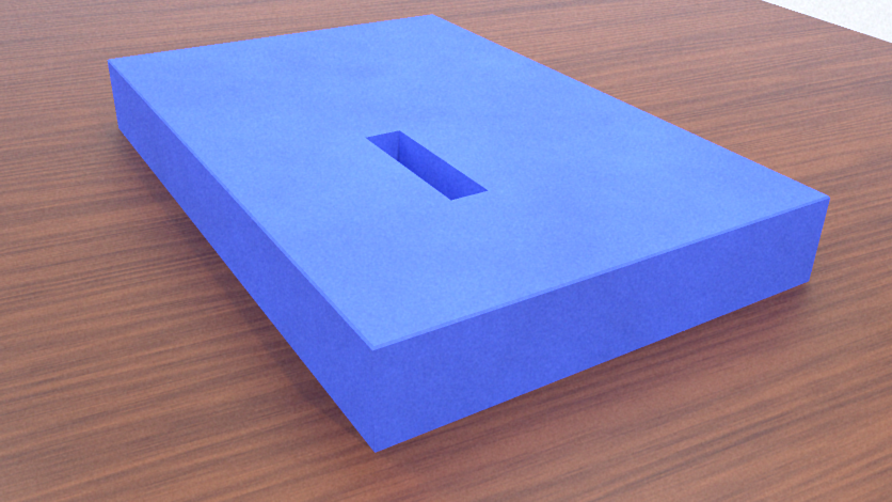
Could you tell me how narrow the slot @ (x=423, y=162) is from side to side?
11 millimeters
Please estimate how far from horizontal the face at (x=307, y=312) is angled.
90°
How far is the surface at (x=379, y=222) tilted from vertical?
90°
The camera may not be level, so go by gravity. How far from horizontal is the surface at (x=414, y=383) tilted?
90°
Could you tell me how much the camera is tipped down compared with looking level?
30°
